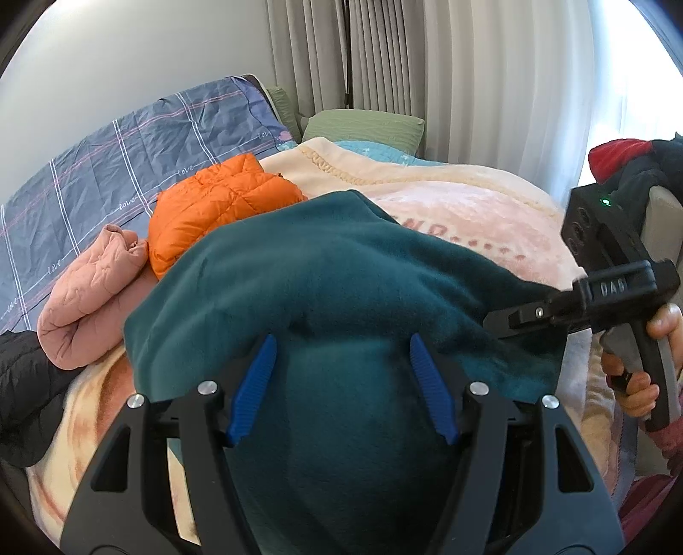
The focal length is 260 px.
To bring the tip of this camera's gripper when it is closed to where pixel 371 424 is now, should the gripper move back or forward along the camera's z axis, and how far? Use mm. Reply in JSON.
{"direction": "back", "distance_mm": 37}

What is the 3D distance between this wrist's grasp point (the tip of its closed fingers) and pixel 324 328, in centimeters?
1.4

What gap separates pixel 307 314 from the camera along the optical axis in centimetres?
12.5

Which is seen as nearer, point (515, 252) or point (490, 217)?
point (515, 252)

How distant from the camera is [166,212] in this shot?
0.315m

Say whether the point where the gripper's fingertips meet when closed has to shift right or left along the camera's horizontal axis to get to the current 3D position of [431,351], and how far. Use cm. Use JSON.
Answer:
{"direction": "right", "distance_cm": 3.5}

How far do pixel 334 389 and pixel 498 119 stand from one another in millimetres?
1120

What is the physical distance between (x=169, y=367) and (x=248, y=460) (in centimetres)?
6.1

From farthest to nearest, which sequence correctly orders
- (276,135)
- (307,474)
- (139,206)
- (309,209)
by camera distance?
(276,135), (139,206), (309,209), (307,474)

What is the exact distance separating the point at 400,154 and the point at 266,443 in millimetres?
902

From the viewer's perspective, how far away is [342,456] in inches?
3.36

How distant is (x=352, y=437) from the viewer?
0.296ft

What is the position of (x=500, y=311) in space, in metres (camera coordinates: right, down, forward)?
(0.099, 0.024, 0.142)

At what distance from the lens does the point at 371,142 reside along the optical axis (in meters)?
0.871

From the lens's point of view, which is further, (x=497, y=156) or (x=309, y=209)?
(x=497, y=156)

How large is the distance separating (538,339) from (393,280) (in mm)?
103

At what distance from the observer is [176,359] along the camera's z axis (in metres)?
0.107

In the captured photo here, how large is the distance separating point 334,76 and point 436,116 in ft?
1.829

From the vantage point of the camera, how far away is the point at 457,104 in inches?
32.85

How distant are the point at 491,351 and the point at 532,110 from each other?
1.044 metres

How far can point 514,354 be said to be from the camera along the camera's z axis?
0.419ft

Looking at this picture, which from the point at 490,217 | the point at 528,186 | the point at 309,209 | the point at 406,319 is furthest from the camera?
the point at 528,186

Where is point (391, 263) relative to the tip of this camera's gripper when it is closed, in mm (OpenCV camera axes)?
(28, -40, 17)

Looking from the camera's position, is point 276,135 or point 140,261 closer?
point 140,261

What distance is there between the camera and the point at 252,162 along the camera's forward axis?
425mm

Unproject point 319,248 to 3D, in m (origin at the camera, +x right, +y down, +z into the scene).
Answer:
(-0.013, -0.014, 0.148)

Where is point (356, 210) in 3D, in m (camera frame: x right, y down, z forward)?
(0.012, -0.052, 0.215)
